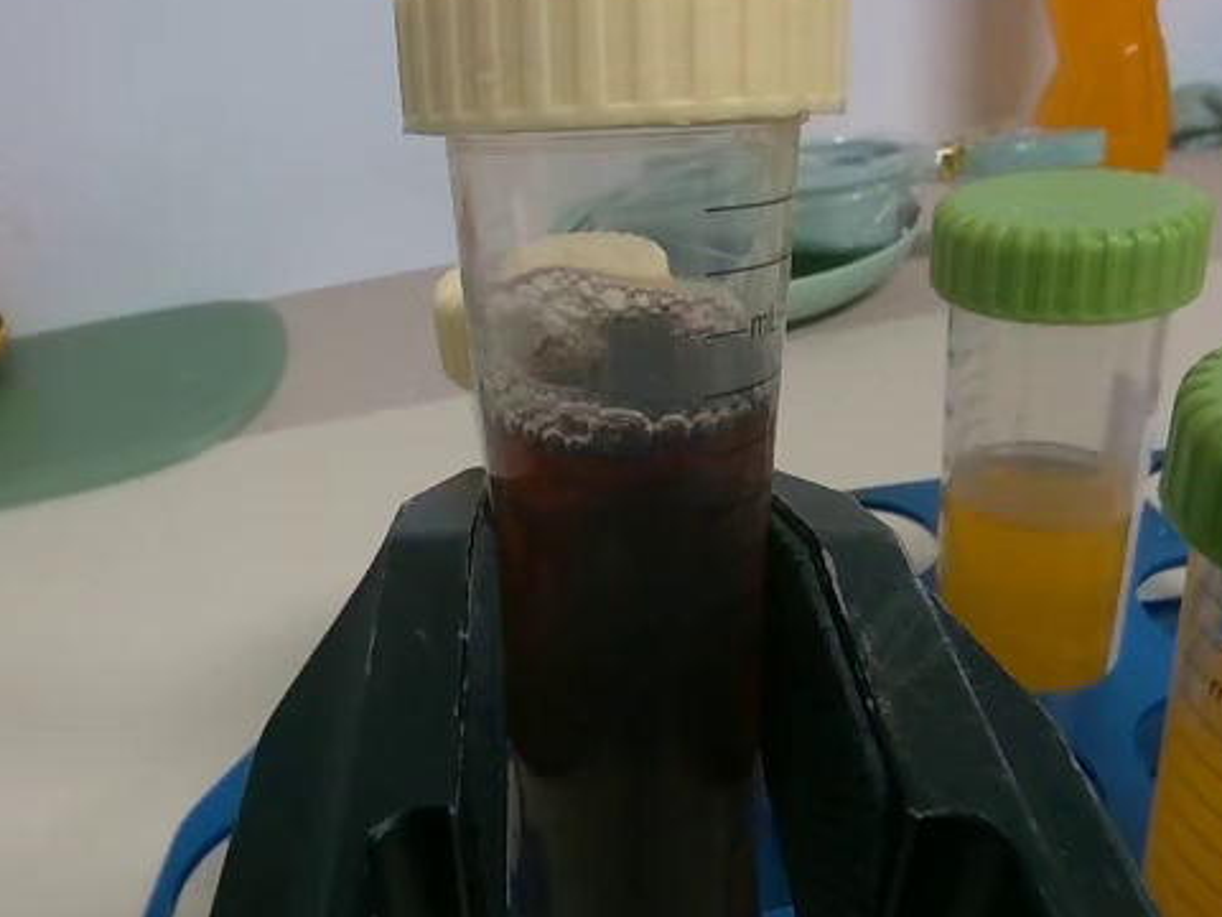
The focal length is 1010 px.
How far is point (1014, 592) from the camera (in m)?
0.152
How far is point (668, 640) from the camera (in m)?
0.077
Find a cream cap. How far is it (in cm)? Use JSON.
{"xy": [604, 26], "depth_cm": 6.4}
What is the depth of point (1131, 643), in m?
0.161
